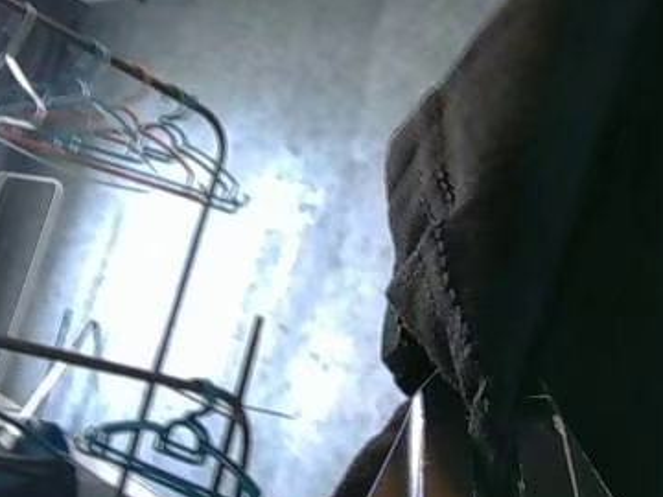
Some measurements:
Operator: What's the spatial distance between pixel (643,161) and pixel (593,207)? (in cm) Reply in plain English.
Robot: Going straight from pixel (643,161) to pixel (593,207) covers 1.5 cm.
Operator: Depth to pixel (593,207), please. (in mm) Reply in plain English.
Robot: Pixel (593,207) is at a depth of 105 mm.
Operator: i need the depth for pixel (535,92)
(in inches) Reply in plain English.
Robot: Pixel (535,92) lies at roughly 3.9 in from the camera.
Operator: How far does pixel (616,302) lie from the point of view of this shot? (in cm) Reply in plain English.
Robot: The range from the camera to pixel (616,302) is 10.6 cm.
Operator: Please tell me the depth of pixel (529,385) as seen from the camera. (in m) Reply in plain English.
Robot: Pixel (529,385) sits 0.091 m from the camera.
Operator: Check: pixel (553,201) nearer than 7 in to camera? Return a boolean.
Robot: True
